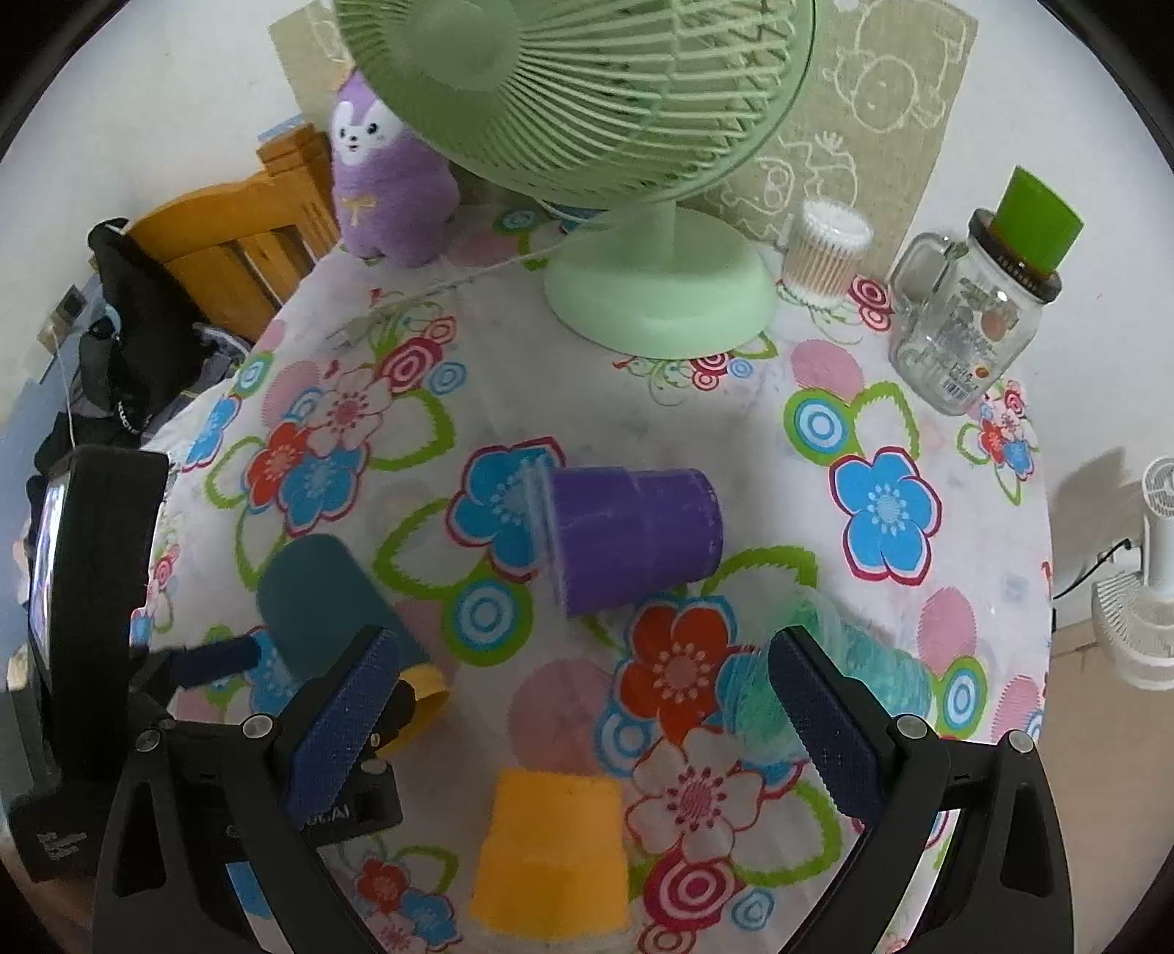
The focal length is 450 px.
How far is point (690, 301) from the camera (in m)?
0.278
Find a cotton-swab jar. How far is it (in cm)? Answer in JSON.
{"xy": [826, 254], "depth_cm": 25.1}
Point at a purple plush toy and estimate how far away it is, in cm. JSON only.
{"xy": [389, 191], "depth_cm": 28.1}
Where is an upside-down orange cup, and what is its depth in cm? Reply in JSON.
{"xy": [551, 852], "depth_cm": 13.2}
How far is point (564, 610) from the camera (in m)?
0.173
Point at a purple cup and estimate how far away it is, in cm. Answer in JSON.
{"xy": [632, 536], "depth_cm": 17.7}
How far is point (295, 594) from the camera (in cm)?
18.4
